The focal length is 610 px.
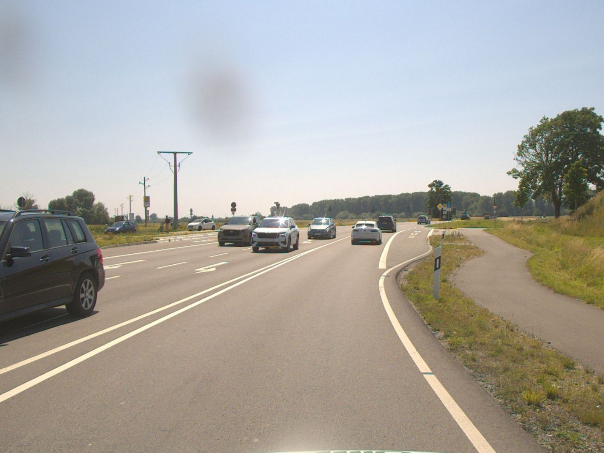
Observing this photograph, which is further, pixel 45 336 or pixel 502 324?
pixel 502 324

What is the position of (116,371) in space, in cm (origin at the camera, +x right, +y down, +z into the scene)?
(-193, 144, 649)

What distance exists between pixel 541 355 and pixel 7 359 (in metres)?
6.28

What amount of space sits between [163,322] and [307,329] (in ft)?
7.58

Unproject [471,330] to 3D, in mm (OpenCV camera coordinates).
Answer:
(2435, 1424, 8723)

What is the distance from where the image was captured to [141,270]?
19.3 meters

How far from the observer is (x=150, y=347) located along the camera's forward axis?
25.5 ft

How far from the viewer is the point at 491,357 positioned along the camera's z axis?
24.2ft

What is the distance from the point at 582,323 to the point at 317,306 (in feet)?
15.4

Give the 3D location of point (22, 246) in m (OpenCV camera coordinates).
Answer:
(-4.74, 0.32, 10.66)

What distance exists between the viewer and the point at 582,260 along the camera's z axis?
21210mm

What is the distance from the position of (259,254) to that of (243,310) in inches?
663

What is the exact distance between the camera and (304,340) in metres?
8.18

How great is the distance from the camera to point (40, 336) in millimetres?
8390

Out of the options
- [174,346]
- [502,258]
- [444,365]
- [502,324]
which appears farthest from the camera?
[502,258]

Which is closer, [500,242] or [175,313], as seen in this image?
[175,313]

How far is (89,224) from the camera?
10.5 m

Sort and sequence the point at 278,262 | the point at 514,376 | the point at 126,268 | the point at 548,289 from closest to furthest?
the point at 514,376 → the point at 548,289 → the point at 126,268 → the point at 278,262

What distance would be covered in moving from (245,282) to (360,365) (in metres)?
9.30

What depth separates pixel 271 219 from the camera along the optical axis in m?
32.0

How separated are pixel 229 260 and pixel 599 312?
1487cm

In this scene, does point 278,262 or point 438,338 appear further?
point 278,262

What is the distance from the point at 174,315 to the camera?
10343mm
